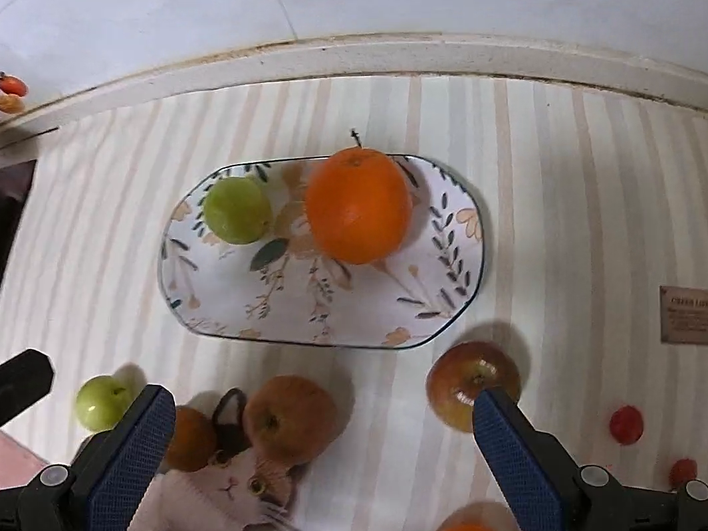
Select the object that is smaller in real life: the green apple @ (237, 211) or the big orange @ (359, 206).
The green apple
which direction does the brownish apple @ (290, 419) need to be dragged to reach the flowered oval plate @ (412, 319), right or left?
Right
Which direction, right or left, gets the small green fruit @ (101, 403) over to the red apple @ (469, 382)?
Right
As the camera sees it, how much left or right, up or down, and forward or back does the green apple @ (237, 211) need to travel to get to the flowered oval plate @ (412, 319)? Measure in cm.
13.2 cm right, then 8.3 cm down, then 1.7 cm back
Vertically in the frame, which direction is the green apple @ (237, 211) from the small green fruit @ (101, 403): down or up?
Up
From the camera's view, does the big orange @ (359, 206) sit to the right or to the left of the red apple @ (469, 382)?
Left
